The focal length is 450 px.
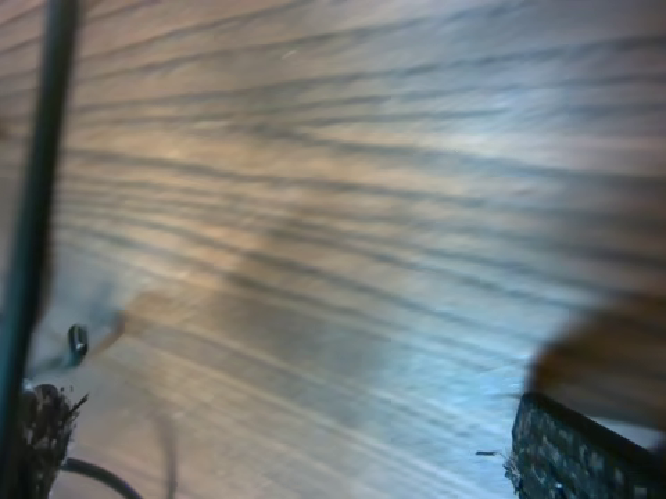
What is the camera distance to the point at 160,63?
11.7cm

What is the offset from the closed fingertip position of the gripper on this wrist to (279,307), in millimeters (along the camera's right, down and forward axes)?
(-8, -18, 36)

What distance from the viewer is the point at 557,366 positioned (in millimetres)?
98

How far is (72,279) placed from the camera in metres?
0.182

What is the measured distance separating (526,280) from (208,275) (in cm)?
9.0

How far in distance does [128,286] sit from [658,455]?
0.160 m

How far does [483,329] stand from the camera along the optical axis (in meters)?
0.103

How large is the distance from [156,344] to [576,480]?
0.141 m

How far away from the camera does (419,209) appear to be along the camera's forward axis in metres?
0.100

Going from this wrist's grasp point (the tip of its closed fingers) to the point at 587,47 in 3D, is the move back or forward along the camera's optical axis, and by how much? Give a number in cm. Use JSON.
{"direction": "back", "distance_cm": 1.9}

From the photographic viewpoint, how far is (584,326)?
9.3 centimetres

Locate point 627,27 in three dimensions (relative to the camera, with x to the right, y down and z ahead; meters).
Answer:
(0.045, -0.035, 0.073)

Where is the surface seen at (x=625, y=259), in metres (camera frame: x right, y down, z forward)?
(0.053, 0.002, 0.085)

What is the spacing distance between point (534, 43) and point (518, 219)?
32mm

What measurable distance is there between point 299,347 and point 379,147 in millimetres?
65

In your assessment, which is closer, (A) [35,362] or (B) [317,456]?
(B) [317,456]

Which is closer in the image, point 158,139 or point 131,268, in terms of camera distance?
point 158,139

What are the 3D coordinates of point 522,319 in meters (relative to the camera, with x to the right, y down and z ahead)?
(0.040, 0.015, 0.098)

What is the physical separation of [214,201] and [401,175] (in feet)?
0.186

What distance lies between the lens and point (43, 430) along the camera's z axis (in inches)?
3.16

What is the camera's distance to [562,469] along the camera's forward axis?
84 mm

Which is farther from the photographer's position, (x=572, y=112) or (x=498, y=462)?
(x=498, y=462)

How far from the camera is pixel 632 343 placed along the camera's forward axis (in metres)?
0.090

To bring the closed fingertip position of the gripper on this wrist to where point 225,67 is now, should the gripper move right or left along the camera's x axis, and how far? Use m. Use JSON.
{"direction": "left", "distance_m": 0.019}

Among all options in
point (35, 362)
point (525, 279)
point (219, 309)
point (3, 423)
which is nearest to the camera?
point (3, 423)

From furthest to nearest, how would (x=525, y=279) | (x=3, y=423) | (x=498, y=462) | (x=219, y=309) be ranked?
(x=219, y=309)
(x=498, y=462)
(x=525, y=279)
(x=3, y=423)

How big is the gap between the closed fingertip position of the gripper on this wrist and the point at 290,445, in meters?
0.067
